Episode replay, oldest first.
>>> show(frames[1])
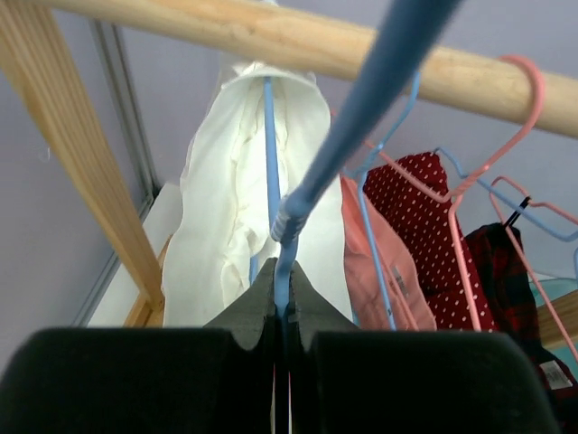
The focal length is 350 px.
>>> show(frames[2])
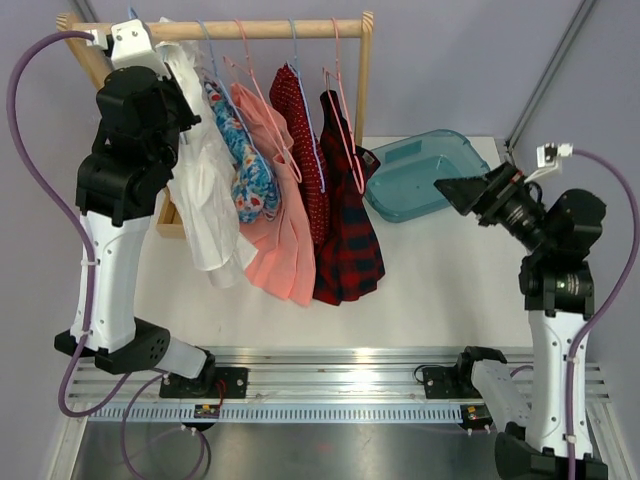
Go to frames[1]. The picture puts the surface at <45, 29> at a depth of 0.22 meters.
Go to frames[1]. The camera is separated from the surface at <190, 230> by 0.21 meters.
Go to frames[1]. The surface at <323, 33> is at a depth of 0.17 meters.
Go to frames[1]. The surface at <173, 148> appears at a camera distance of 0.72 meters.
